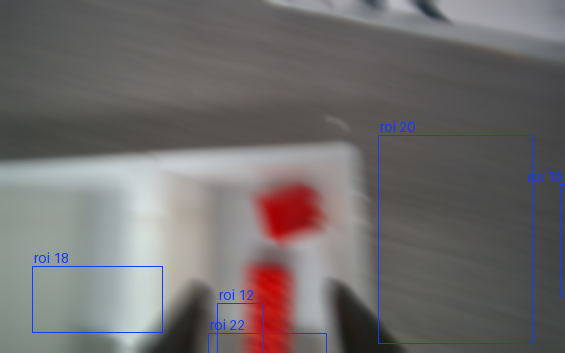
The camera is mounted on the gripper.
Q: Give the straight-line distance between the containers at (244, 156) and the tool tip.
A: 67 millimetres
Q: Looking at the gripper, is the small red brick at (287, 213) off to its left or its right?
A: Right
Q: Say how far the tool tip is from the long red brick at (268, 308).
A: 75 millimetres
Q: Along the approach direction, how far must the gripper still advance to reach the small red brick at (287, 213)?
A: 64 millimetres
